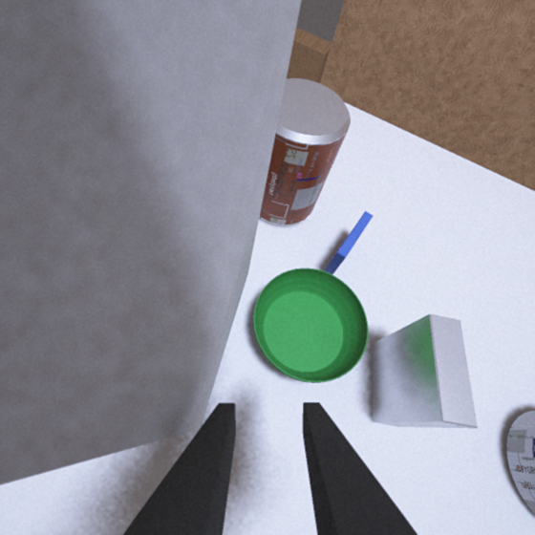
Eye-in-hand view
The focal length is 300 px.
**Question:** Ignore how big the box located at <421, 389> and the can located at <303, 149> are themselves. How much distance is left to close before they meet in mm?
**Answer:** 135 millimetres

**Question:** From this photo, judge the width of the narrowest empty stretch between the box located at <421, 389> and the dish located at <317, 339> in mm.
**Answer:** 17 millimetres

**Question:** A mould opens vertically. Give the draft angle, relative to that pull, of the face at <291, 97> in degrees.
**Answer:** 90°

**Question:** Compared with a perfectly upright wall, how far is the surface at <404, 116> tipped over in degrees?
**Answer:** 0°

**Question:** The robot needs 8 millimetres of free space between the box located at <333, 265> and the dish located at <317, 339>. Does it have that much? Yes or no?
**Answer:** yes

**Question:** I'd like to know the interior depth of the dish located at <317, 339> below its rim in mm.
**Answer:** 26 millimetres

